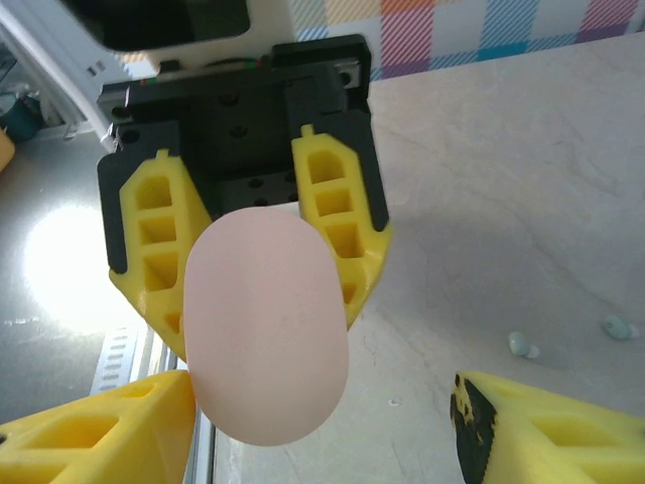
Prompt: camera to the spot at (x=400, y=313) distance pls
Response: 15.9in

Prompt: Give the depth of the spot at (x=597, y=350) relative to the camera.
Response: 13.9in

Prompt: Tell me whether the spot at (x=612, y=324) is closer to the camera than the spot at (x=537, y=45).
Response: yep

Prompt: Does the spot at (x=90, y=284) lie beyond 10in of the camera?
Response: yep

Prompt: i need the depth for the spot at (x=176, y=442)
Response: 3.2in

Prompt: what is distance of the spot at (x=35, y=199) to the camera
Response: 23.7in

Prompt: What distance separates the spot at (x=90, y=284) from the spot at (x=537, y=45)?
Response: 32.2in

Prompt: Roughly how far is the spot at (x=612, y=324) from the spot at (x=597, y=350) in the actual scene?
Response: 1.1in

